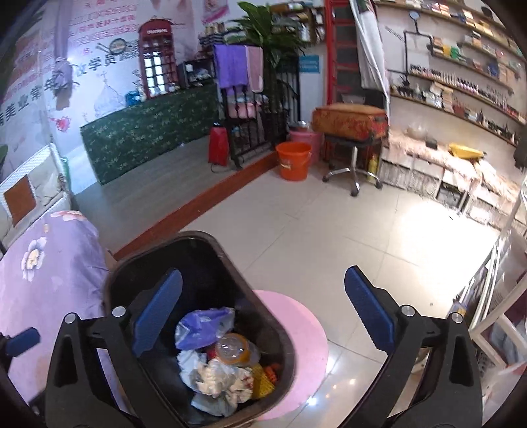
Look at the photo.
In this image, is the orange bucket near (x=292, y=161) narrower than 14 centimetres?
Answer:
no
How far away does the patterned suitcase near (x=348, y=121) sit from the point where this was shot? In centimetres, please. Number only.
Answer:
114.7
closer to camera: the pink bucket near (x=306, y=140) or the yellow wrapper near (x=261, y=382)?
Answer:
yellow wrapper
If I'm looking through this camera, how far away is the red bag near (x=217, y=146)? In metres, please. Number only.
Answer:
1.630
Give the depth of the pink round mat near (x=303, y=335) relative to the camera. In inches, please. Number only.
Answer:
15.7
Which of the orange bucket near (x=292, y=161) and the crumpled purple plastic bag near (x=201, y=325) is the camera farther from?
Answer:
orange bucket
